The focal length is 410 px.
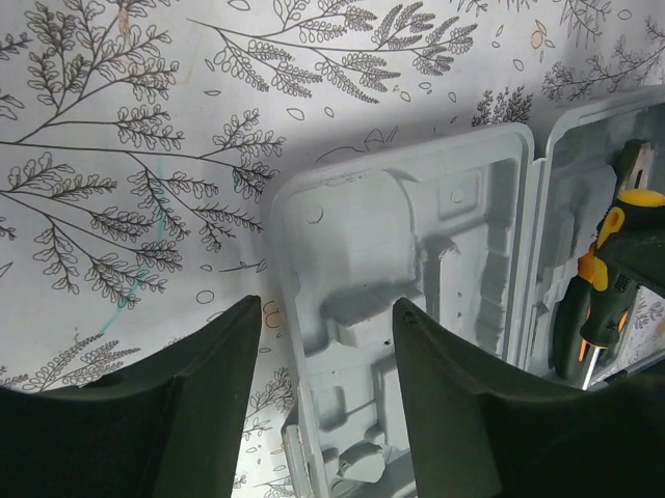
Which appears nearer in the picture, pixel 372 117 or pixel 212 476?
pixel 212 476

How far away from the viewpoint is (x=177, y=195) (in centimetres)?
13.3

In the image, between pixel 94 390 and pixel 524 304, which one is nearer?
pixel 94 390

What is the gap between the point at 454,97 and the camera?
0.17 meters

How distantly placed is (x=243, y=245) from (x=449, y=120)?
0.10 meters

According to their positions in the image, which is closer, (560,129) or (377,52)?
(377,52)

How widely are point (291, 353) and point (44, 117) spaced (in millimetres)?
111

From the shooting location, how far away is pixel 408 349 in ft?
0.39

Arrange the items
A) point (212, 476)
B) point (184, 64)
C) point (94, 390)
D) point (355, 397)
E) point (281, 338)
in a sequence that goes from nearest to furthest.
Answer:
point (94, 390), point (212, 476), point (184, 64), point (281, 338), point (355, 397)

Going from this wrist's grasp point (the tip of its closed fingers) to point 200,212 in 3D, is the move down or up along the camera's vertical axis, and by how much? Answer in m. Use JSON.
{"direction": "up", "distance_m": 0.033}

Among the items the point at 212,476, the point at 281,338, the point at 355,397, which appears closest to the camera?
the point at 212,476

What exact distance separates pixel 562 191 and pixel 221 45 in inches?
6.97

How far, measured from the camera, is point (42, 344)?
13.0 centimetres

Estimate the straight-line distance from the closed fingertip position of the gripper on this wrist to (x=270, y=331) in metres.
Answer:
0.03

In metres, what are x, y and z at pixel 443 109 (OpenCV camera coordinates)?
(0.046, -0.062, 0.171)

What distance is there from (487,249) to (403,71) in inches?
3.82

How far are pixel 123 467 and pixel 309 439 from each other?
0.12 meters

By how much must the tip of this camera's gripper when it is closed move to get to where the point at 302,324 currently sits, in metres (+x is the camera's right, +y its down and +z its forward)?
(-0.010, 0.012, 0.025)

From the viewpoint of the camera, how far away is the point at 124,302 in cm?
13.7

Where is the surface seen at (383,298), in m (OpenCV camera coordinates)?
(0.021, 0.019, 0.174)

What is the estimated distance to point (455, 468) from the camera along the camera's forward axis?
0.08m

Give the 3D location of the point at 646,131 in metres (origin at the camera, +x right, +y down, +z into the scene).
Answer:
(0.189, -0.075, 0.242)

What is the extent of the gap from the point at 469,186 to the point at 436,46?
0.06m

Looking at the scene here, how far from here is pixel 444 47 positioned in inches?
6.31

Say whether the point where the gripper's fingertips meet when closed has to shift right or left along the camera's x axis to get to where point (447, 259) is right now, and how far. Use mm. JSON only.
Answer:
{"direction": "right", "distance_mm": 54}

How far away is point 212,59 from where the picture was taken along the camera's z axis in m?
0.12

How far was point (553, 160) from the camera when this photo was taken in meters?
0.20
